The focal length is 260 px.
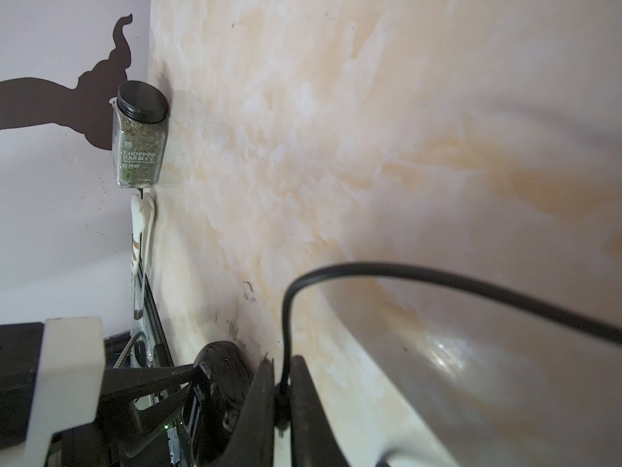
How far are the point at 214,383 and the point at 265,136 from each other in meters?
0.135

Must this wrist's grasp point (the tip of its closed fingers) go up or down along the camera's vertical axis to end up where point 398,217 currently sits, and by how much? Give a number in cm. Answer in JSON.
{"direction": "up", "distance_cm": 5.3}

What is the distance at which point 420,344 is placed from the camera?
0.292 ft

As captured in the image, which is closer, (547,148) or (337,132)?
(547,148)

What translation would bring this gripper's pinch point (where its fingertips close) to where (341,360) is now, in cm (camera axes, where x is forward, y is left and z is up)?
(1.8, -2.2, -0.2)

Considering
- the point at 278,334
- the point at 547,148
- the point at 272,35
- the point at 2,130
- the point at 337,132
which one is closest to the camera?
the point at 547,148

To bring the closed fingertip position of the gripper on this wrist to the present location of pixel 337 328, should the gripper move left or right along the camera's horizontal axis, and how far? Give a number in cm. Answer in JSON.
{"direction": "right", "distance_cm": 2.1}

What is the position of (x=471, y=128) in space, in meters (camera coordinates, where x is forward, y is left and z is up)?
(0.073, -0.041, 0.026)

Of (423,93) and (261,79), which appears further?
(261,79)

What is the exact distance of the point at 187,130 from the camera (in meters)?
0.216

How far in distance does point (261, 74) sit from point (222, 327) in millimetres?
166

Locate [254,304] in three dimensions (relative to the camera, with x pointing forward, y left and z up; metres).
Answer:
(0.161, 0.037, -0.041)

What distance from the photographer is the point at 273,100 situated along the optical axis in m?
0.128

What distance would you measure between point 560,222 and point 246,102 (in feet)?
0.462

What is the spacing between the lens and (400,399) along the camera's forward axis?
0.096 metres

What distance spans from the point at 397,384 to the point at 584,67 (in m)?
0.092

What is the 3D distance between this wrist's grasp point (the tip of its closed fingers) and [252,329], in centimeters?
7.6

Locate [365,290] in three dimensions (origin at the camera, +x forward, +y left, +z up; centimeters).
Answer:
(10.1, -1.9, -2.0)

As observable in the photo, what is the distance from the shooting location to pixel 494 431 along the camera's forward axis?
0.077 m

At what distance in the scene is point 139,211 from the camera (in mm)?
302

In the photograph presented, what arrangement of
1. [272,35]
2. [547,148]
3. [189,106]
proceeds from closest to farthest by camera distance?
[547,148], [272,35], [189,106]

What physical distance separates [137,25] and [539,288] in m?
0.456

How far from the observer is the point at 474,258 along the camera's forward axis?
0.076m

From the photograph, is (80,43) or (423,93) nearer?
(423,93)

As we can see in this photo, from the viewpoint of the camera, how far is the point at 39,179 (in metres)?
0.331

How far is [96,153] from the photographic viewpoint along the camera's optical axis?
1.176 ft

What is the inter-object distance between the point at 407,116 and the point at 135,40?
1.340 feet
